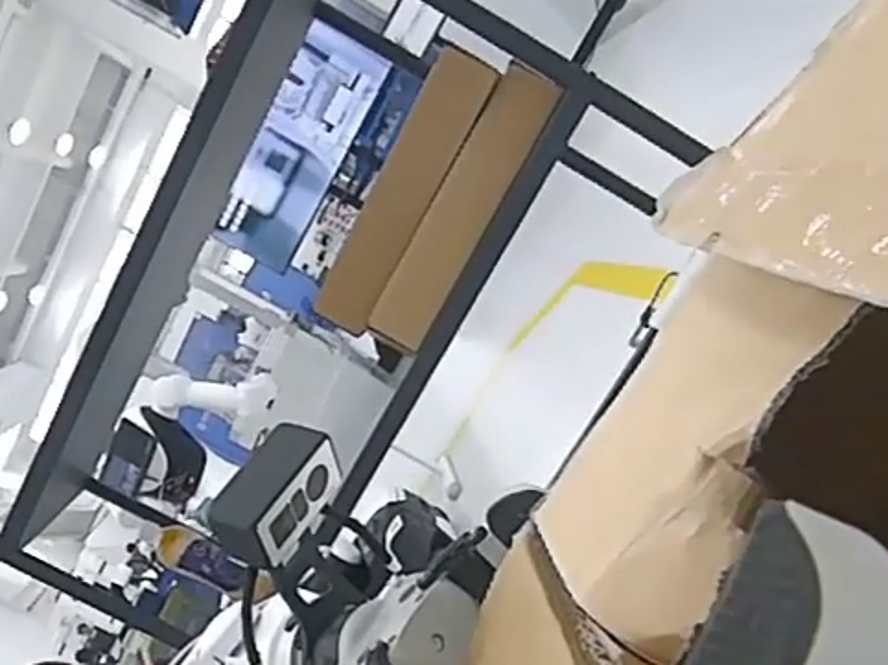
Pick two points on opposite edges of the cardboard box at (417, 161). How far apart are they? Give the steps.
Physical size ≈ 31.6 cm
Edges: (332, 323), (473, 58)
Size in pixels = √((473 − 332)² + (323 − 58)²) = 300 px
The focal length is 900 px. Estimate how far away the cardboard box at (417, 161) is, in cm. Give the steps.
Depth = focal length × physical size ÷ size in pixels = 900 × 31.6 ÷ 300 = 94.8 cm
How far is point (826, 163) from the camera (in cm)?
25.3
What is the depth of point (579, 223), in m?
3.077
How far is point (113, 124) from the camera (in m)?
5.790
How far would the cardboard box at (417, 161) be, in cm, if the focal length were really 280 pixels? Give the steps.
Depth = focal length × physical size ÷ size in pixels = 280 × 31.6 ÷ 300 = 29.5 cm
